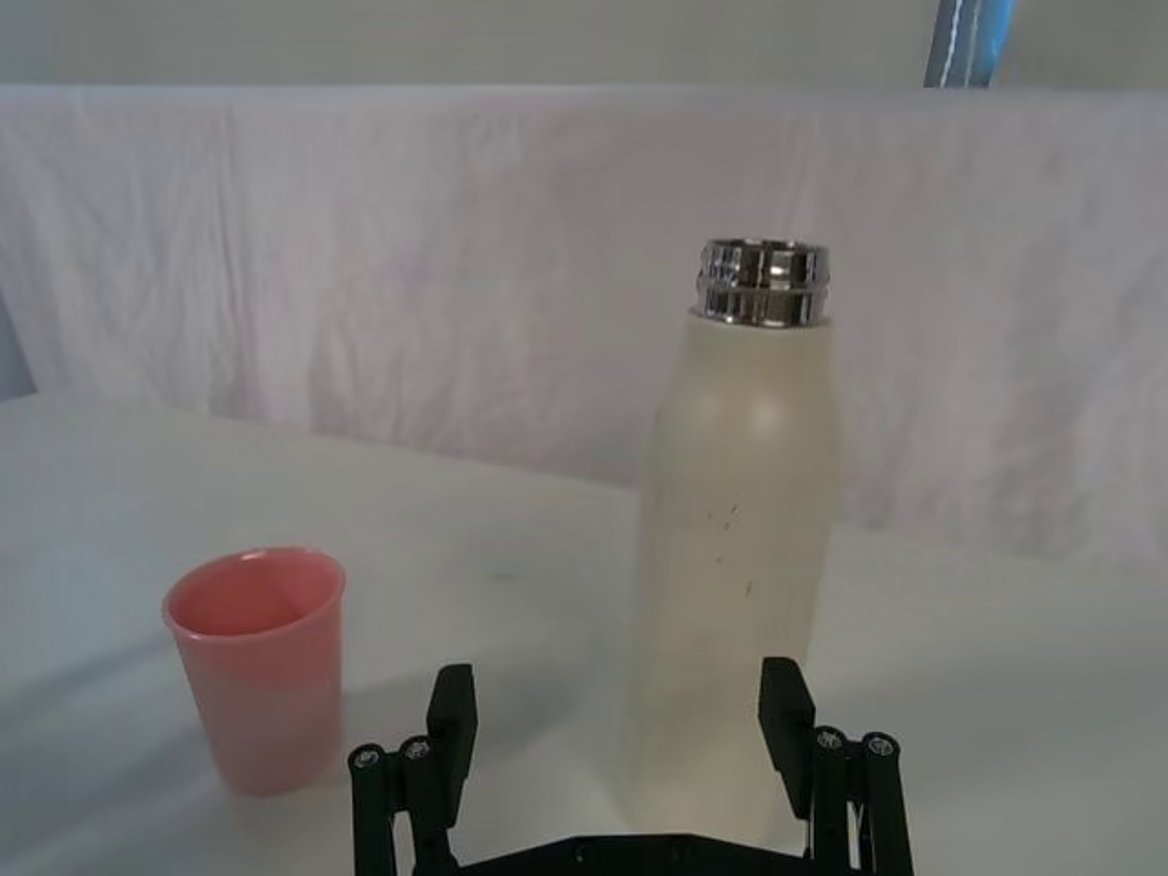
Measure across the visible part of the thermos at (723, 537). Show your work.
Real size ≈ 5.8 cm
Edge pixels: (640, 529), (823, 547)
Apparent size = √((823 - 640)² + (547 - 529)²) = 184 px
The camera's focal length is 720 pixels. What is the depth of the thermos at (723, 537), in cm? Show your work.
Depth = focal length · real size / apparent size = 720 · 5.8 / 184 = 22.7 cm
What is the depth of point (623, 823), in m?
0.289
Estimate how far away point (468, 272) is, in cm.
64.4
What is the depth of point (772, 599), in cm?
21.8
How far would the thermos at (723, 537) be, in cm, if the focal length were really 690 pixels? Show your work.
Depth = focal length · real size / apparent size = 690 · 5.8 / 184 = 21.8 cm
